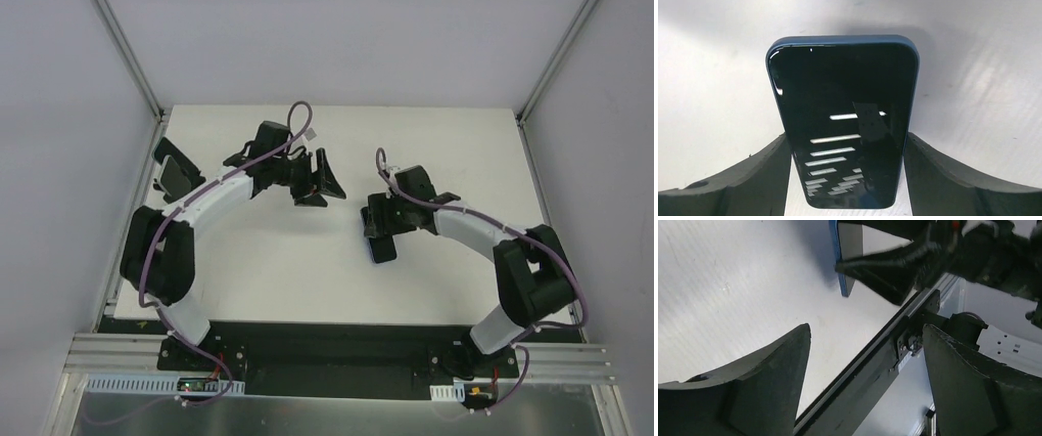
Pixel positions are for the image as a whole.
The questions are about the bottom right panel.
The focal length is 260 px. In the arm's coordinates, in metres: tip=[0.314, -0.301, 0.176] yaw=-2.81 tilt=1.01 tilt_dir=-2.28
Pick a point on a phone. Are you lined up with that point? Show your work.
Phone: at (848, 237)
Spot straight below the gripper: (730, 275)
Offset right in the image: about 0.097 m
Offset up in the image: about 0.026 m
Image right, in the arm's axes = (cos(yaw), sin(yaw)) = (cos(-2.81), sin(-2.81)) = (-0.946, -0.326)
Image up, in the arm's axes = (-sin(yaw), cos(yaw)) = (0.326, -0.946)
Move = offset right * image right + offset up * image up = 0.097 * (-0.946, -0.326) + 0.026 * (0.326, -0.946) = (-0.083, -0.056) m
Target = tip + move = (0.314, -0.301) + (-0.083, -0.056) = (0.231, -0.357) m
Length of the move = sqrt((-0.083)^2 + (-0.056)^2) = 0.100 m
Lined up (within 0.02 m)? 0.100 >= 0.02, so no
